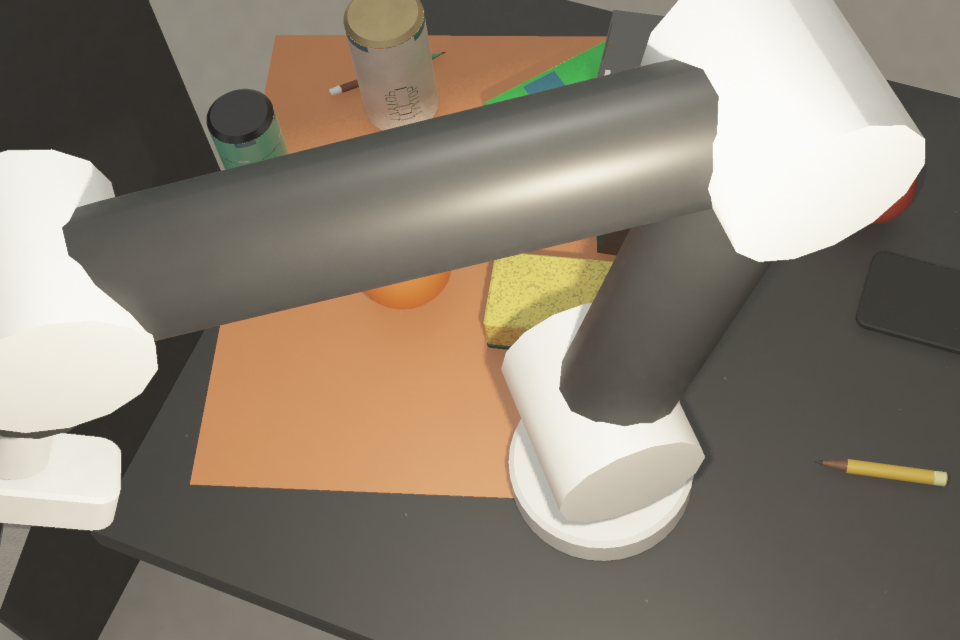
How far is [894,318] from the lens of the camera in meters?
1.064

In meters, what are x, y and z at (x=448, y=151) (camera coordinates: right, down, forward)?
(-0.016, -0.083, 0.674)

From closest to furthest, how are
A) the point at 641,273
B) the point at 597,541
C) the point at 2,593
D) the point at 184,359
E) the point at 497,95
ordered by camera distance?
the point at 641,273 → the point at 2,593 → the point at 597,541 → the point at 497,95 → the point at 184,359

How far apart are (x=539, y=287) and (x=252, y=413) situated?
0.247 m

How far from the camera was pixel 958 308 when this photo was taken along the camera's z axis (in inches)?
41.89

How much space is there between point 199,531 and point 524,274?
31.8 centimetres

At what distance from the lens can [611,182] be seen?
2.192ft

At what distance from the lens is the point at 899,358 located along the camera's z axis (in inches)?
41.59

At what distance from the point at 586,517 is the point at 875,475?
0.233 m

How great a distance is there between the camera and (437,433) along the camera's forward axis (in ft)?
3.465

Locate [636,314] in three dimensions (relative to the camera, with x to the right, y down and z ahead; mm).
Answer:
(90, -3, 790)

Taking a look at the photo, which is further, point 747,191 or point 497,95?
point 497,95

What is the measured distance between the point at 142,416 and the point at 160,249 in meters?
1.208

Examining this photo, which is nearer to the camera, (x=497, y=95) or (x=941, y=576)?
(x=941, y=576)

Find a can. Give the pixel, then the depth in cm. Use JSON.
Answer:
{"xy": [392, 61], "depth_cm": 111.0}

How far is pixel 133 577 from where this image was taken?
1.958 meters

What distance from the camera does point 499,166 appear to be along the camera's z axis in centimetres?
66.9

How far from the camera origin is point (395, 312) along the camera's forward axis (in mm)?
1111
